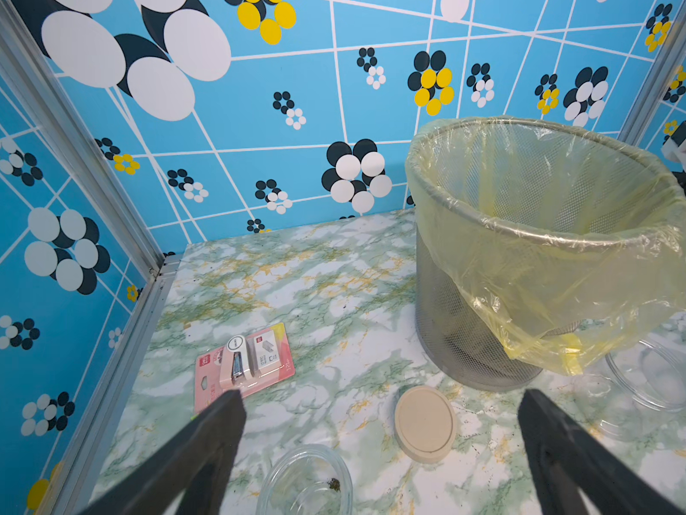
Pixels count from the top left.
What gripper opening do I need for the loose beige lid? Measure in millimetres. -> 80 millimetres
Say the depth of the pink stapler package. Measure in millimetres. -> 414 millimetres
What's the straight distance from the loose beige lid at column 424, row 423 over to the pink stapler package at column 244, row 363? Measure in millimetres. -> 262 millimetres
